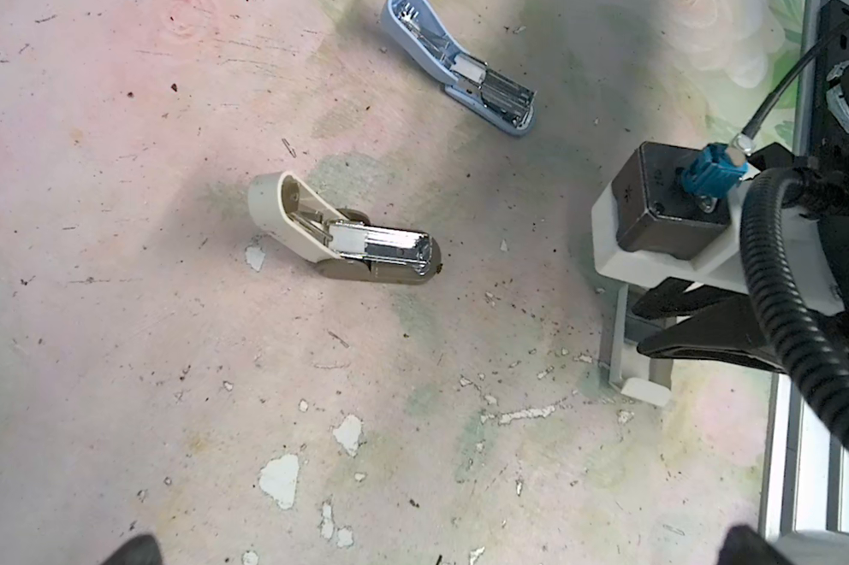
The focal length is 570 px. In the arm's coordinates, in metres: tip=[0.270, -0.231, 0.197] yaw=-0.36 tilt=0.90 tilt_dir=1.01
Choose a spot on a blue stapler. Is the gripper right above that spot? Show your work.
Blue stapler: at (410, 21)
Going straight down, the gripper lands at: (325, 517)
Gap right in the image ≈ 0.028 m
Gap up in the image ≈ 0.243 m
Image right, in the arm's axes = (cos(yaw), sin(yaw)) = (cos(-0.36), sin(-0.36)) = (0.936, -0.352)
Image up, in the arm's axes = (-sin(yaw), cos(yaw)) = (0.352, 0.936)
Move = gap right * image right + gap up * image up = 0.028 * (0.936, -0.352) + 0.243 * (0.352, 0.936) = (0.112, 0.218) m
Goal = tip + move = (0.270, -0.231) + (0.112, 0.218) = (0.382, -0.013) m
Distance to move = sqrt(0.112^2 + 0.218^2) = 0.245 m
Lined up (within 0.02 m)? 0.245 >= 0.02, so no
